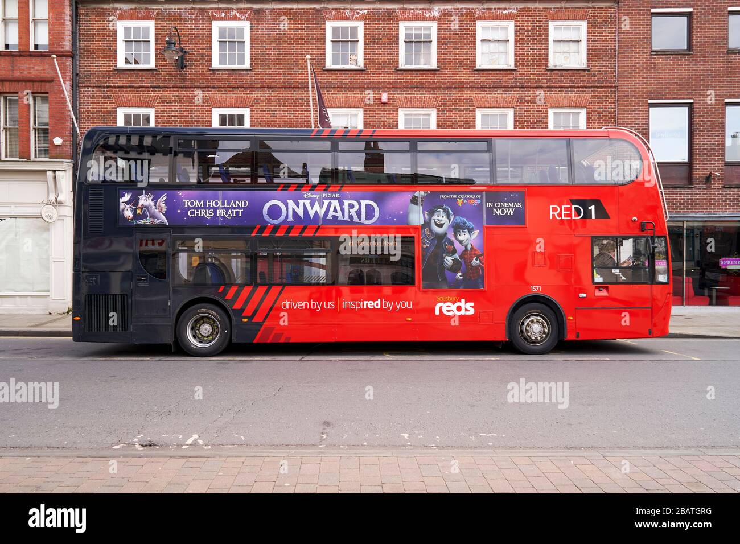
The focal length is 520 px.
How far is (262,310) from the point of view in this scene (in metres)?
9.84

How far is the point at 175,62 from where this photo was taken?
16.5m

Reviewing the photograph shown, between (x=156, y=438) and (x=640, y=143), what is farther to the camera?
(x=640, y=143)

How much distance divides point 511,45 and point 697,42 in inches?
228

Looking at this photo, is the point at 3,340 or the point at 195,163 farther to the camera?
the point at 3,340

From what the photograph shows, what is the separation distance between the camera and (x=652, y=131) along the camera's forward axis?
1656 centimetres

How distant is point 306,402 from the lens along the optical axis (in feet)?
21.0

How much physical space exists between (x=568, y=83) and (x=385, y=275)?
10.8m

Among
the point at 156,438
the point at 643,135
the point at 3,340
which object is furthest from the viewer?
the point at 643,135

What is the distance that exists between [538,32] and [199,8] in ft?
35.5

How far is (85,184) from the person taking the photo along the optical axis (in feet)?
31.2

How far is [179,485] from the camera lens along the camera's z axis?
3.79 metres

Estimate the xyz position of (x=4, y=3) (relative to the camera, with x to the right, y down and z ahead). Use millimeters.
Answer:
(-11416, -8395, 16172)

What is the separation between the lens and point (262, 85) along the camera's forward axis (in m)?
16.5

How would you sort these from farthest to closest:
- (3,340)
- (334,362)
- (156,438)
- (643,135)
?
(643,135), (3,340), (334,362), (156,438)

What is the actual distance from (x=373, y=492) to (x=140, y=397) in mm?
4190

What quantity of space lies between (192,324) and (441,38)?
12163 mm

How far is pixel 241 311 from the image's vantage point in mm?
9852

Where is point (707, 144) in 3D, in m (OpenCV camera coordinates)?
(10.66, -4.01, 16.34)

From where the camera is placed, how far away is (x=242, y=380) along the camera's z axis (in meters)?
7.66

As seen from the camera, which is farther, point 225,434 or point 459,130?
point 459,130

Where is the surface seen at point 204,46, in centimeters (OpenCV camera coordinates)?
(-531, -720, 1658)

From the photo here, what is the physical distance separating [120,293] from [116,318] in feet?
1.52
